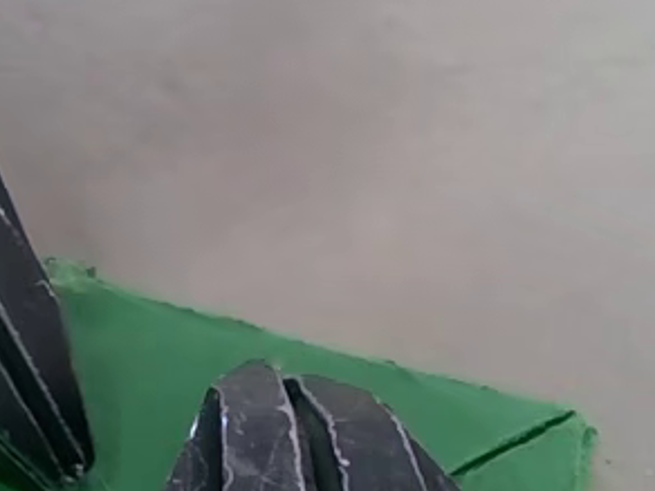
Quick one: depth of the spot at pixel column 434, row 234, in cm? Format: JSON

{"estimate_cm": 13.7}

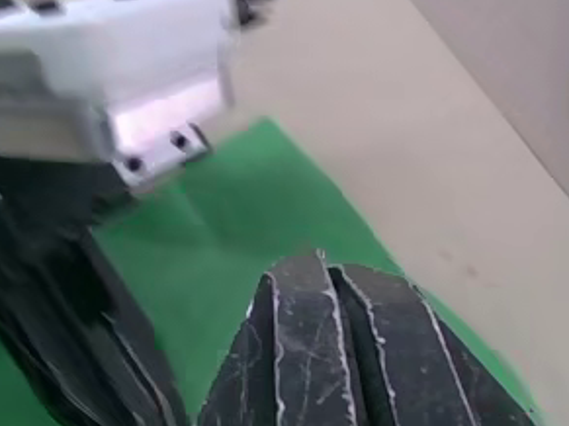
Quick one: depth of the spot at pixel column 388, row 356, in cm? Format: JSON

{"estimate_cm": 7.1}

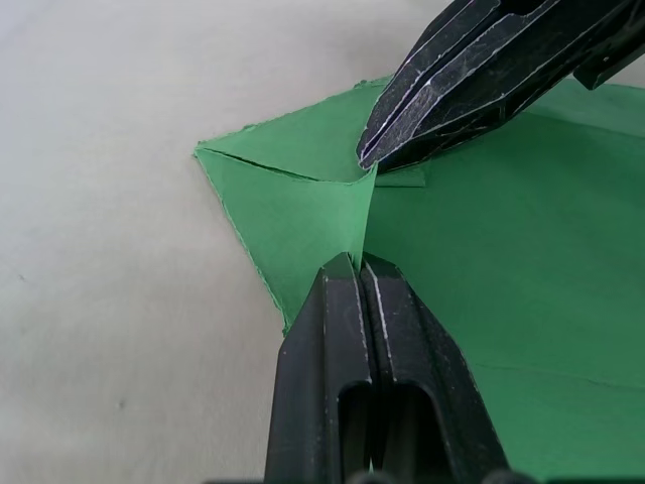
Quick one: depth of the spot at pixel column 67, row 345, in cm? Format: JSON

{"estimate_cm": 9.2}

